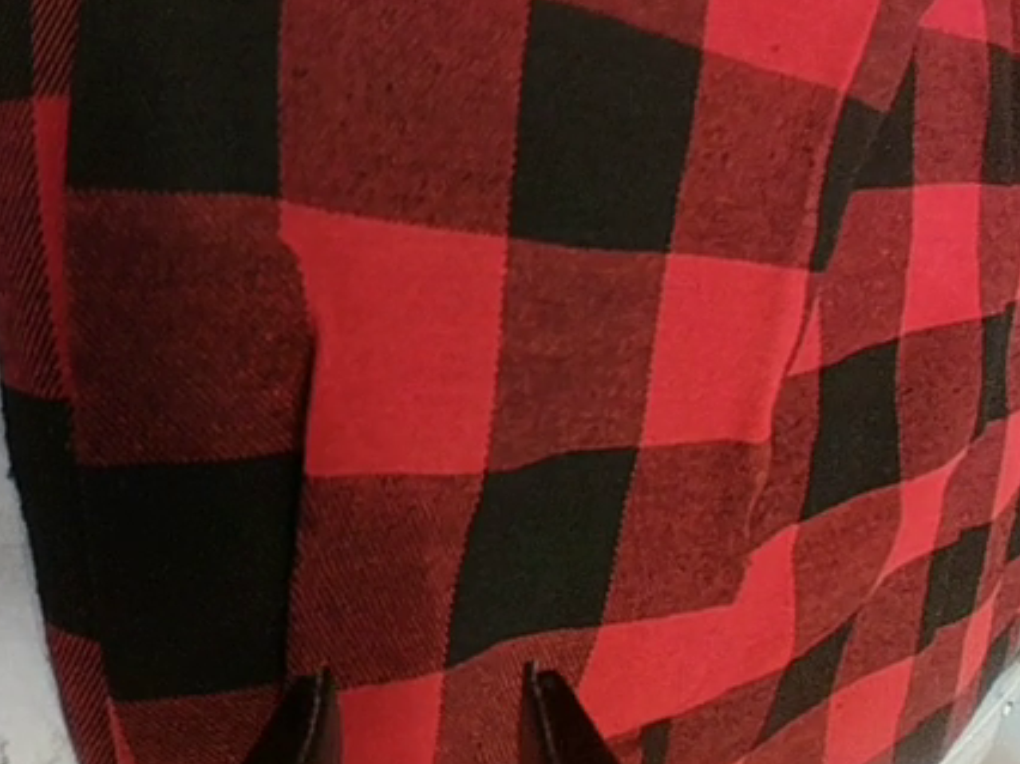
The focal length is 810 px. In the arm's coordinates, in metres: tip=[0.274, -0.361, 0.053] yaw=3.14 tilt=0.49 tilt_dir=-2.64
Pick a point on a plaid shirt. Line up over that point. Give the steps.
Plaid shirt: pixel (554, 247)
Where the gripper would land: (345, 593)
Offset right in the picture ≈ 0.038 m
Offset up in the picture ≈ 0.051 m
Picture right, in the arm's axes = (cos(yaw), sin(yaw)) = (cos(3.14), sin(3.14)) = (-1.000, 0.002)
Picture up, in the arm's axes = (-sin(yaw), cos(yaw)) = (-0.002, -1.000)
Move = offset right · picture right + offset up · picture up = 0.038 · (-1.000, 0.002) + 0.051 · (-0.002, -1.000) = (-0.038, -0.051) m
New position = tip + move = (0.274, -0.361) + (-0.038, -0.051) = (0.236, -0.412) m
Distance to move = √((-0.038)² + (-0.051)²) = 0.064 m
Lined up to begin with (within 0.02 m)? 0.064 ≥ 0.02, so no
